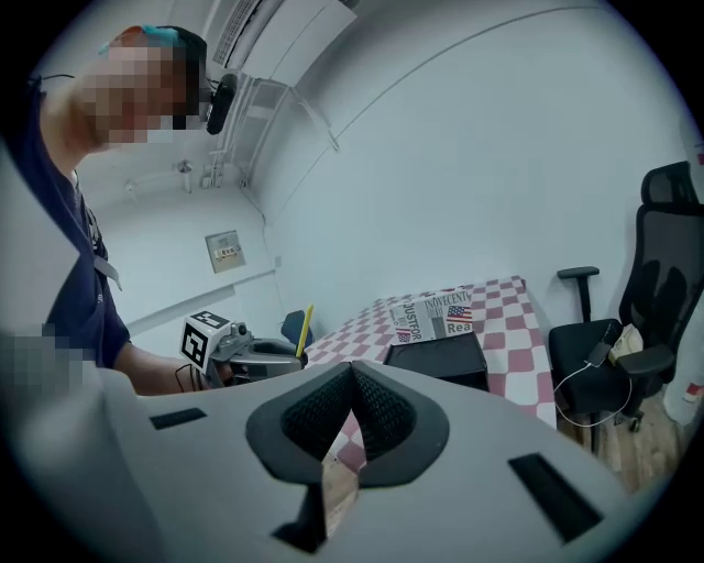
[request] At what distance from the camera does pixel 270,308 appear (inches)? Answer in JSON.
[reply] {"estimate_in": 93.0}
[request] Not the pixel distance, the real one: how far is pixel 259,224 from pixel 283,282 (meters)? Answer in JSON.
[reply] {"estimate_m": 1.030}
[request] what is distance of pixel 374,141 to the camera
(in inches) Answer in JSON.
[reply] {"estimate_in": 37.6}
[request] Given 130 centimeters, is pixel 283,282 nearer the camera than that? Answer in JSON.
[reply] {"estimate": false}
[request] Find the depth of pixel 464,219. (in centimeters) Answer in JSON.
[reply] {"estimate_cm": 78.6}
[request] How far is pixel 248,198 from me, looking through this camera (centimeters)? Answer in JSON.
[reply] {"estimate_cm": 234.4}
